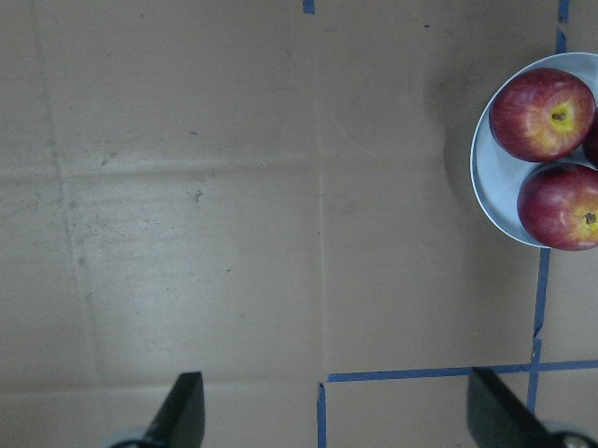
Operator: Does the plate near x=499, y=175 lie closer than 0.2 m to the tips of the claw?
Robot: No
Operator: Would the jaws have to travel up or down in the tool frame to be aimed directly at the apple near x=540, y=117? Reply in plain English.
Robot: In the gripper's frame, pointing straight at the apple near x=540, y=117 requires the gripper to move up.
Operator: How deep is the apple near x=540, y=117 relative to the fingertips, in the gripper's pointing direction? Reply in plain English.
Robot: Counting only the direction the gripper points, the apple near x=540, y=117 is ahead of the jaw tips by 20.3 cm.
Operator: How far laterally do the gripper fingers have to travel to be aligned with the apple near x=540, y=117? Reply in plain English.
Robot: The side offset from the fingertips to the apple near x=540, y=117 works out to 17.9 cm right.
